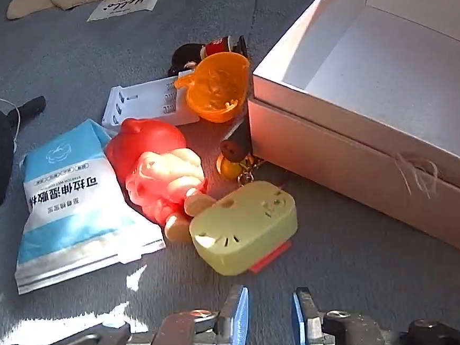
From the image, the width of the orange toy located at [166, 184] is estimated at 4.5 cm.
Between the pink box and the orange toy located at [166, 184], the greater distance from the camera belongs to the pink box.
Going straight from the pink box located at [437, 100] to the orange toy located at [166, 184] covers 19.9 cm.
